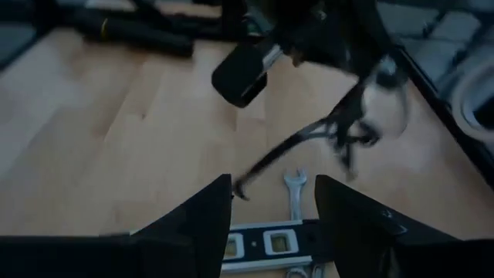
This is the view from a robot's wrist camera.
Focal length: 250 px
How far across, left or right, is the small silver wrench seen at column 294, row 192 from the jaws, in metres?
0.043 m right
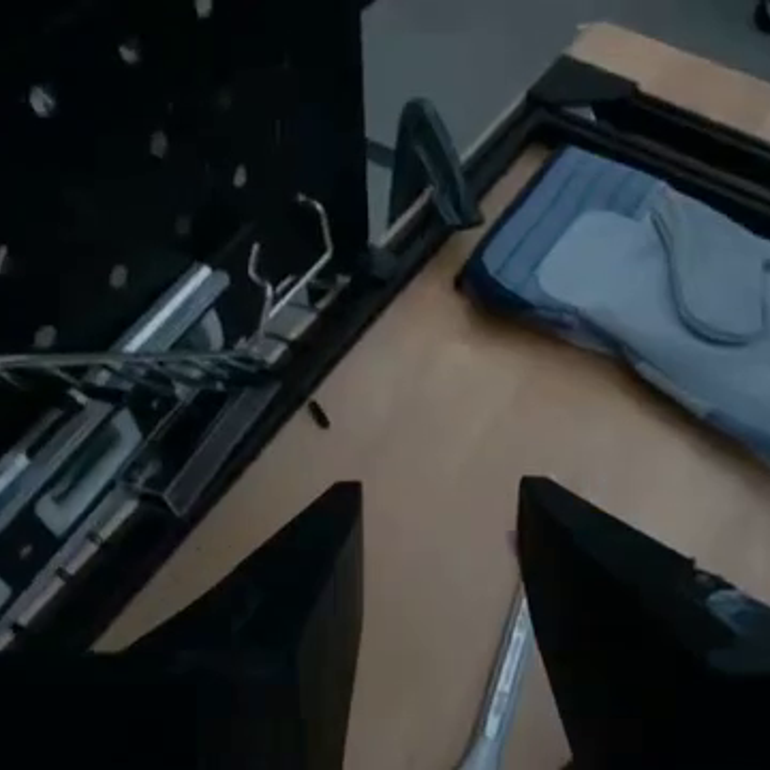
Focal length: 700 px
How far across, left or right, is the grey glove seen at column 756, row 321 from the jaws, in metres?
0.188 m right
